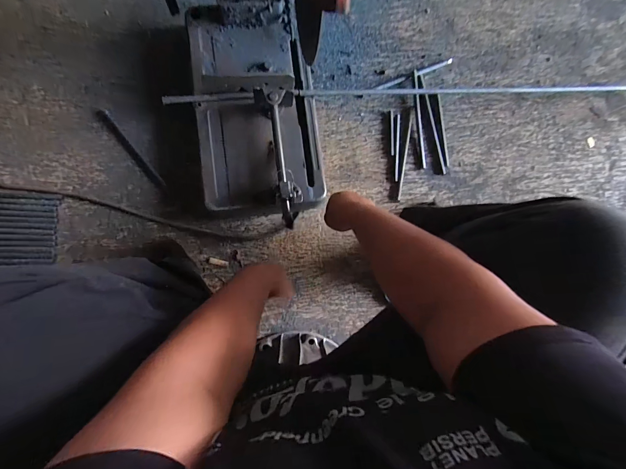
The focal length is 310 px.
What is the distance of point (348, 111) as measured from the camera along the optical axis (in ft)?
2.452

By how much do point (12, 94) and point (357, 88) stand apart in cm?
74.3

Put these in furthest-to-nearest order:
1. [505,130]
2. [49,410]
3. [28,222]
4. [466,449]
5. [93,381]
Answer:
[505,130]
[28,222]
[93,381]
[49,410]
[466,449]

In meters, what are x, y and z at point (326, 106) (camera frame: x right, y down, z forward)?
(0.032, -0.305, 0.735)

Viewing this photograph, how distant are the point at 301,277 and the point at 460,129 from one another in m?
0.543

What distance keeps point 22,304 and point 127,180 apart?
46.7cm

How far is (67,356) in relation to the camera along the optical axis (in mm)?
272

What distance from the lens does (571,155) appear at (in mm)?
806

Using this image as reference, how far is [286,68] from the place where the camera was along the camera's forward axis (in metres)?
0.662

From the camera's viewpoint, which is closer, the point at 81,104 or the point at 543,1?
the point at 81,104

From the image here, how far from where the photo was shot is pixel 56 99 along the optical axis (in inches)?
25.56

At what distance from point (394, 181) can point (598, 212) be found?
0.479m

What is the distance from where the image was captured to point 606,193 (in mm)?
809

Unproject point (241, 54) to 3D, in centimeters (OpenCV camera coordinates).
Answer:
(-15.3, -38.4, 65.5)

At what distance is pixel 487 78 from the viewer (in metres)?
0.794

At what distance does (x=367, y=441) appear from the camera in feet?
0.593

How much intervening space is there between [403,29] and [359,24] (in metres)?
0.115

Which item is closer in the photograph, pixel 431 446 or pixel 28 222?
pixel 431 446

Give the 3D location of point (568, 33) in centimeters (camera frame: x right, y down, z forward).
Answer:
(69.5, -54.9, 84.0)

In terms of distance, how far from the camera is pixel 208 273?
67.0 cm

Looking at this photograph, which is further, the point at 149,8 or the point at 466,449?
the point at 149,8

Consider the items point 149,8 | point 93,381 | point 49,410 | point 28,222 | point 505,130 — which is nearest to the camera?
point 49,410

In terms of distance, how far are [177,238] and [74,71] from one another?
41.3cm
